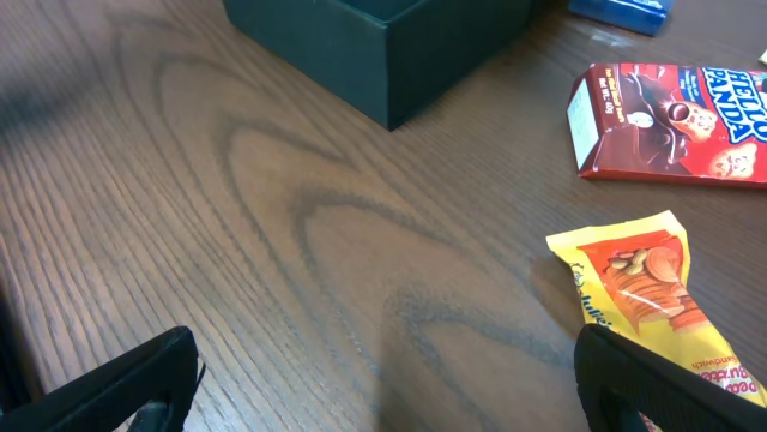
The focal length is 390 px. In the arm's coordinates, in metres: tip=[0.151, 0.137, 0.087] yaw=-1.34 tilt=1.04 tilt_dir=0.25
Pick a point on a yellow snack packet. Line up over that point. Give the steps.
Yellow snack packet: pixel (647, 301)
Going straight down, the gripper lands at: (389, 417)
Error right in the picture ≈ 0.116 m
Error up in the picture ≈ 0.042 m
Picture right, in the arm's axes = (cos(yaw), sin(yaw)) = (cos(-1.34), sin(-1.34)) = (0.229, -0.973)
Picture up, in the arm's axes = (-sin(yaw), cos(yaw)) = (0.973, 0.229)
Move = error right × picture right + error up × picture up = 0.116 × (0.229, -0.973) + 0.042 × (0.973, 0.229) = (0.067, -0.103) m
New position = tip + move = (0.151, 0.137) + (0.067, -0.103) = (0.218, 0.034) m
Distance to move = √(0.067² + (-0.103)²) = 0.123 m
Lined up before moving (within 0.02 m)? 0.123 ≥ 0.02, so no
